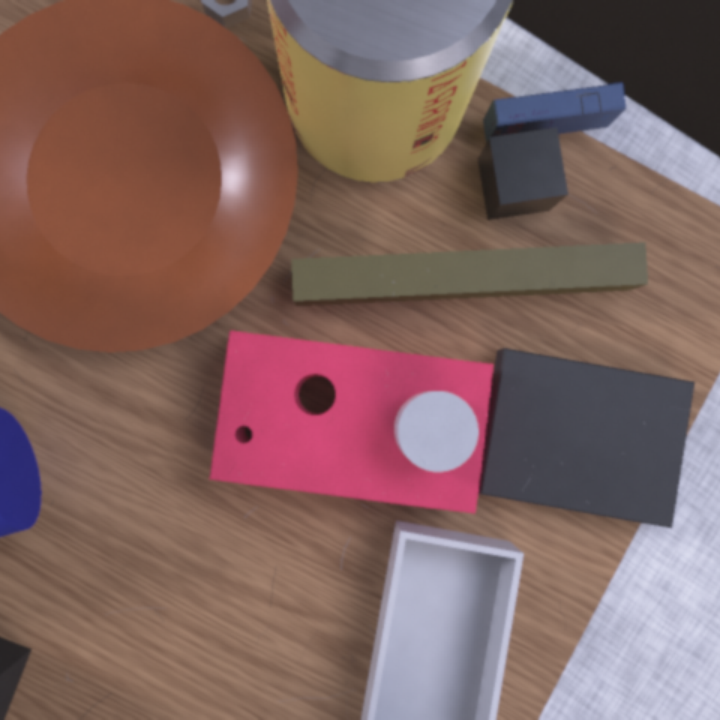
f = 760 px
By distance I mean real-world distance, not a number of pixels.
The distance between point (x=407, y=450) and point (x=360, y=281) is 7.3 centimetres.
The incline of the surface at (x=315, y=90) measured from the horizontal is 90°.
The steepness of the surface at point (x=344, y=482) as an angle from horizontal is 0°.
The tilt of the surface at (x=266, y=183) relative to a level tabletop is 19°.
